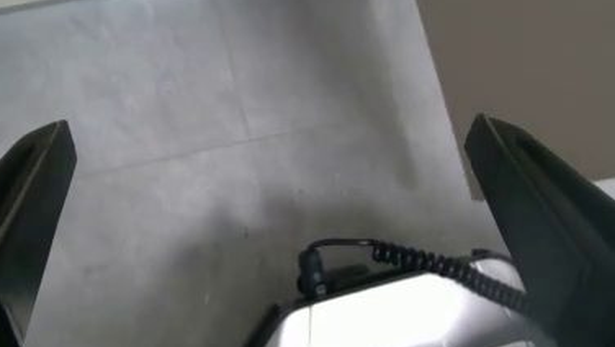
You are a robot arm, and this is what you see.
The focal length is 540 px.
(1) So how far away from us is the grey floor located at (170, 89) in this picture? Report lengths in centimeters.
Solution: 77.8 cm.
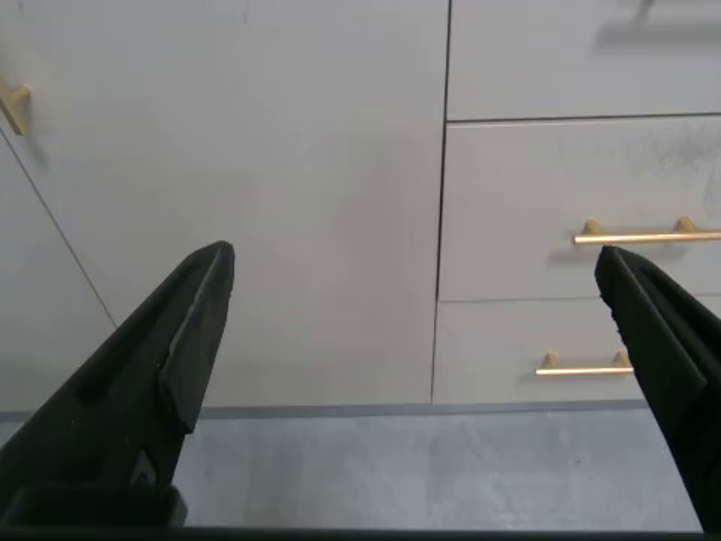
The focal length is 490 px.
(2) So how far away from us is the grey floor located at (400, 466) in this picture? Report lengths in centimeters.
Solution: 70.5 cm.
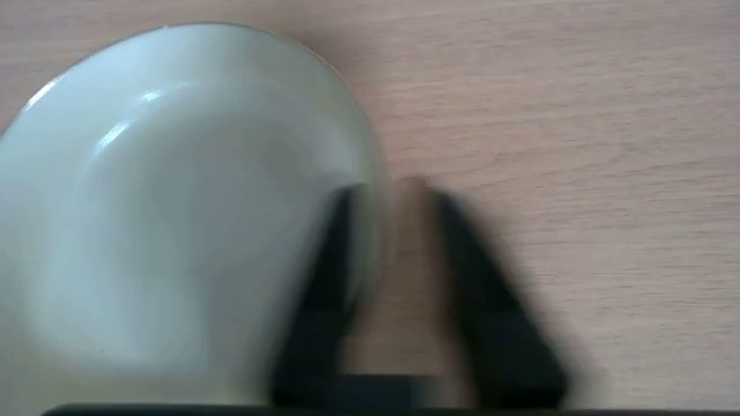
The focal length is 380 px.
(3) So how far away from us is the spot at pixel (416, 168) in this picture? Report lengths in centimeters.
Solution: 14.3 cm.
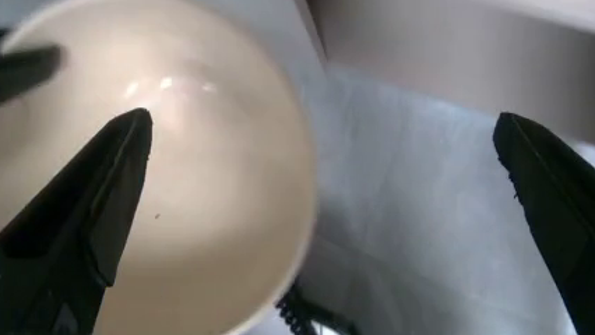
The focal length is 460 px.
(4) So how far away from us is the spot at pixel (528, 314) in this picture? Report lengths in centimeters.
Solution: 68.8 cm.
